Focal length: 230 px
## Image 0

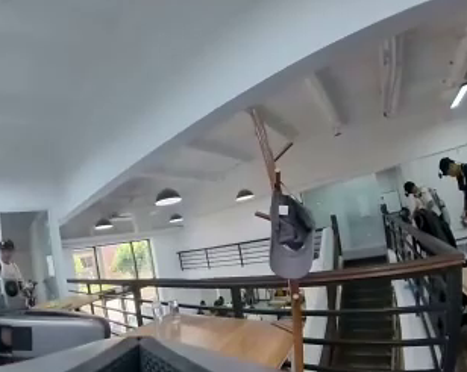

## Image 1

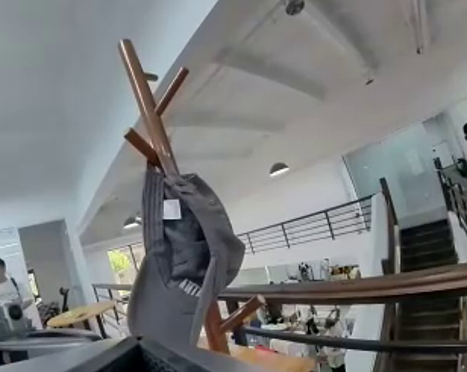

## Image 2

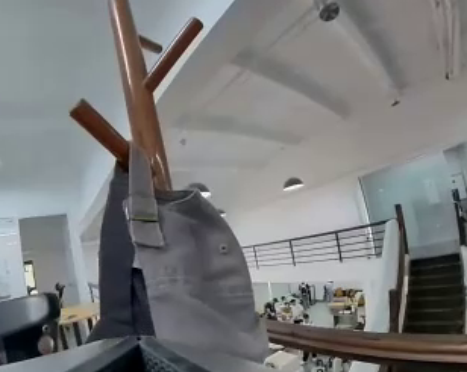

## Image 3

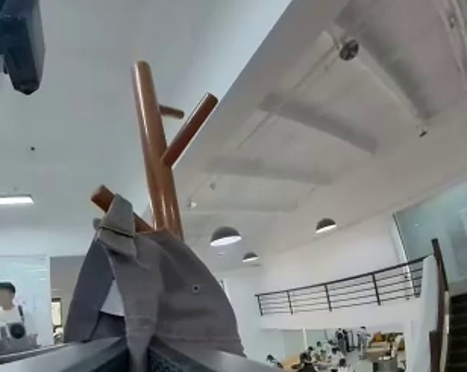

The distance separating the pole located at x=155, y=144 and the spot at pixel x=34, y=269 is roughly 14 ft.
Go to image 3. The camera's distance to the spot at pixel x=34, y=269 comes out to 9 ft.
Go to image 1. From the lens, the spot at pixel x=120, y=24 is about 5 ft away.
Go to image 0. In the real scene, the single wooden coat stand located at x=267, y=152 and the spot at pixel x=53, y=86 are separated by 10 ft, point to point.
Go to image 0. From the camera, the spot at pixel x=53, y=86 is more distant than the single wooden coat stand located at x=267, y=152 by 5 ft.
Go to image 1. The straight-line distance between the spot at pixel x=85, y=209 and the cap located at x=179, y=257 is 11 ft.
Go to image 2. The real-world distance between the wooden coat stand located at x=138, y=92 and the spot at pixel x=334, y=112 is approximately 20 ft.
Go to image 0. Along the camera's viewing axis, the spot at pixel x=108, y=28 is 7 ft out.
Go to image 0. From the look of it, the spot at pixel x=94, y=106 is 9 ft from the camera.
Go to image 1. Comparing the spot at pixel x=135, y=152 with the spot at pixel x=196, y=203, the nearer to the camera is the spot at pixel x=196, y=203.
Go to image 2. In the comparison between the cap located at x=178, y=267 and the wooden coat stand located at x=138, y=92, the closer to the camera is the cap.
